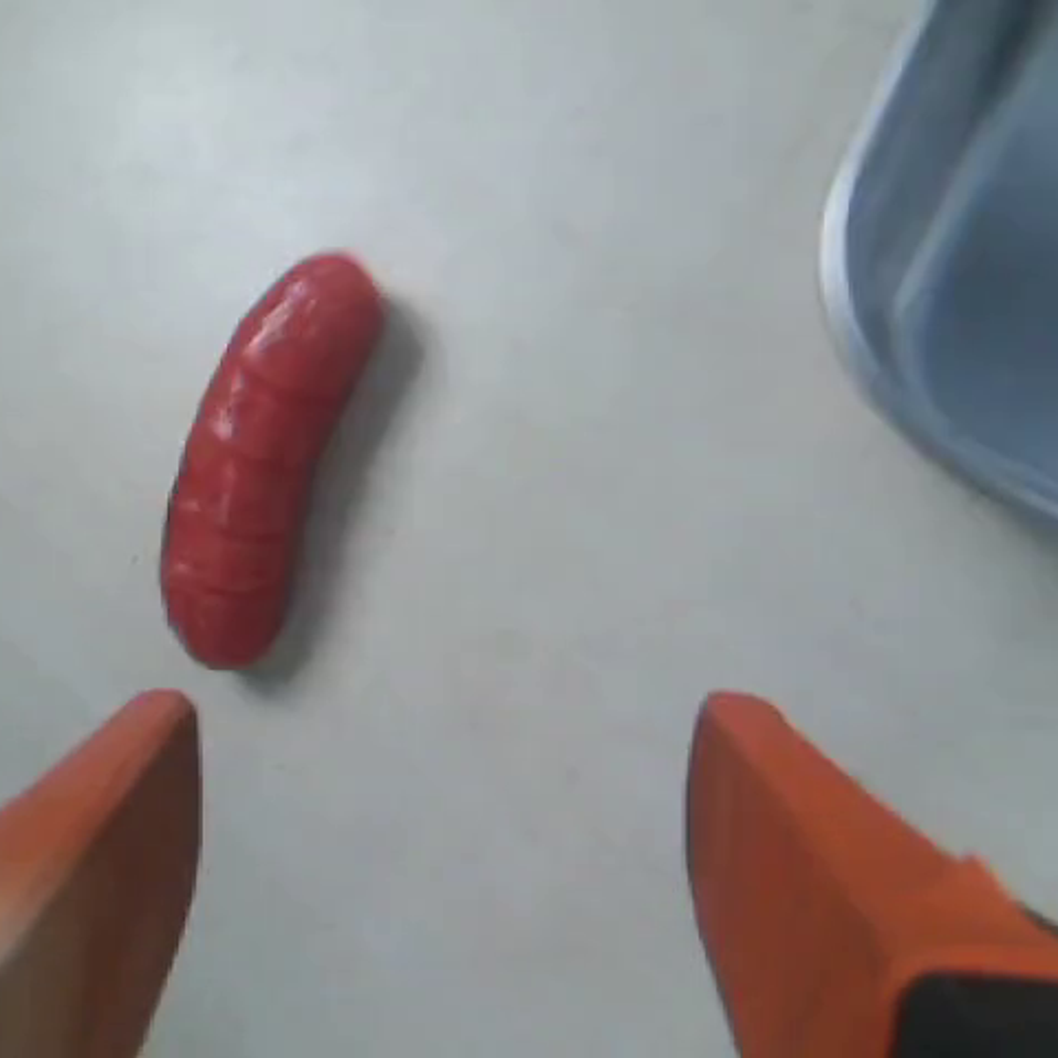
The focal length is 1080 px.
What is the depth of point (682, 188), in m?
0.232
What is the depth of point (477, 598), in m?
0.235
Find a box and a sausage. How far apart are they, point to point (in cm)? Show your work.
Box: at (1021, 265), depth ~ 21.2 cm
Sausage: at (267, 459), depth ~ 22.9 cm
Difference in the image plane ~ 15.5 cm
Depth difference = 22.9 - 21.2 = 1.7 cm
Straight-line distance = sqrt(difference in the image plane**2 + depth difference**2) = sqrt(15.5**2 + 1.7**2) = 15.6 cm
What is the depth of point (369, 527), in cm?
24.4
